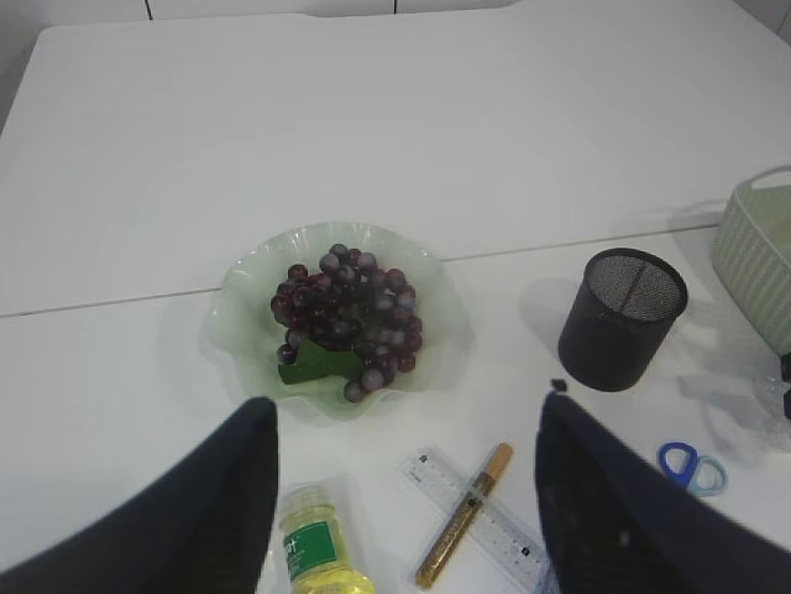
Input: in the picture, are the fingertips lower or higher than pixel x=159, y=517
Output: higher
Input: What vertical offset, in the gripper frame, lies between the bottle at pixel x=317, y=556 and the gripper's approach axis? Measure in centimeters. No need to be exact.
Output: down by 24cm
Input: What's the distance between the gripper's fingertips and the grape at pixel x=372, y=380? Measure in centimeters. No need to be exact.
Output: 39cm
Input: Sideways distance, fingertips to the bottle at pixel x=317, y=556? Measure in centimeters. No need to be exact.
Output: left by 6cm
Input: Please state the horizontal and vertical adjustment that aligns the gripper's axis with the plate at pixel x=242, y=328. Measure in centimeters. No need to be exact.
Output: left by 14cm and down by 16cm
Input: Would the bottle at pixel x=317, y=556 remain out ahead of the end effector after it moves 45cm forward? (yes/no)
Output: no
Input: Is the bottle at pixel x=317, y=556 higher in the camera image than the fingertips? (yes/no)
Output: no
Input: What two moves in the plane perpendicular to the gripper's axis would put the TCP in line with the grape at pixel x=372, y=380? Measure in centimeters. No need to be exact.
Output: left by 2cm and down by 19cm
